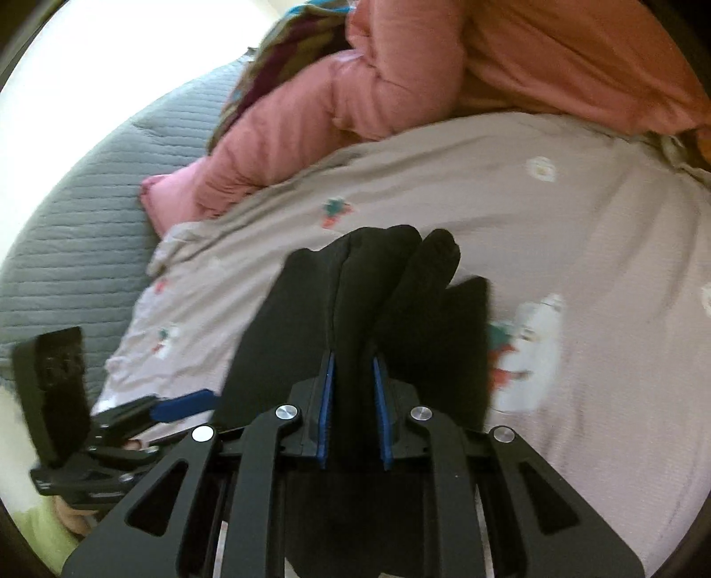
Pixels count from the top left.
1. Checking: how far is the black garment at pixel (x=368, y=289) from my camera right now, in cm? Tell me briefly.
Maybe 14.0 cm.
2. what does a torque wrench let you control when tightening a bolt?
how much torque you apply
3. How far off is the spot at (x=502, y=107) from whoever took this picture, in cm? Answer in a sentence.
I'd estimate 30.3 cm.
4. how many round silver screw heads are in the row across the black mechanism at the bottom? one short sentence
there are four round silver screw heads.
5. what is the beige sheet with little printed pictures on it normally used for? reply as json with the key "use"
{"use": "covering a bed"}
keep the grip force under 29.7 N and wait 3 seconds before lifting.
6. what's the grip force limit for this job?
under 29.7 N
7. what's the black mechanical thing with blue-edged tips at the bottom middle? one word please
gripper
